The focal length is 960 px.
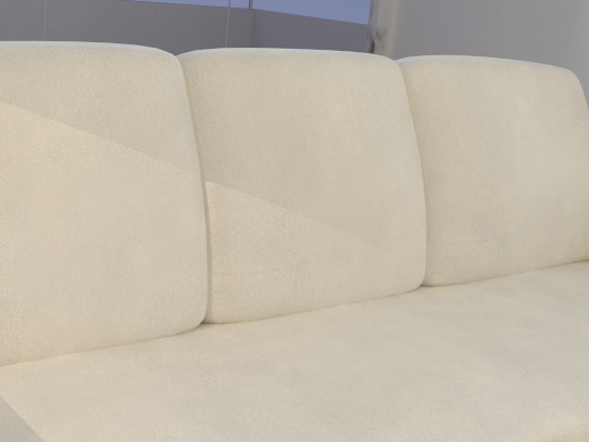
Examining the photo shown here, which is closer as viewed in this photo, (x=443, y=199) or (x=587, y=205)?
(x=443, y=199)

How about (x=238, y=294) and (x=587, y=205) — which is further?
(x=587, y=205)

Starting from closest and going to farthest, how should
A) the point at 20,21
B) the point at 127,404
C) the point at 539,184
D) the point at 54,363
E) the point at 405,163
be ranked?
the point at 127,404 → the point at 54,363 → the point at 405,163 → the point at 539,184 → the point at 20,21

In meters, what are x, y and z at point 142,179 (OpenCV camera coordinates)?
(-0.25, -0.07, 1.60)

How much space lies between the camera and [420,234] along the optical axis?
205 cm

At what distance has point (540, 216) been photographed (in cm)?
229

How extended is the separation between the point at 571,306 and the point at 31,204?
45.6 inches

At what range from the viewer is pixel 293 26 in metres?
5.04

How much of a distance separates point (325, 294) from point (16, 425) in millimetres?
742

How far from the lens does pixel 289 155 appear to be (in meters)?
1.81

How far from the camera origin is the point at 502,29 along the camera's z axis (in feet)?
16.1

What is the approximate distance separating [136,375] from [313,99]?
68cm

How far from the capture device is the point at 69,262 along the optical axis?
4.92 feet

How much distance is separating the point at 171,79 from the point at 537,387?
0.81 meters

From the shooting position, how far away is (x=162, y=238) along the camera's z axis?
162cm

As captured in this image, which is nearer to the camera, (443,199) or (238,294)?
(238,294)

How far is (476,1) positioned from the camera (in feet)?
16.4

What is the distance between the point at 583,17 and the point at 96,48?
136 inches

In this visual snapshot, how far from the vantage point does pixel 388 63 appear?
2.05 meters

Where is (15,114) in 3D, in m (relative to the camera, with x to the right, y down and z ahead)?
(-0.43, -0.17, 1.47)

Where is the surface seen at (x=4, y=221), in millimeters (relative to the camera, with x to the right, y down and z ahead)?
(-438, 1, 1431)

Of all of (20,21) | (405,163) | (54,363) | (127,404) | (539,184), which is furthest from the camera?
(20,21)

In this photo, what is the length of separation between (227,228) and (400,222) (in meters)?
0.43
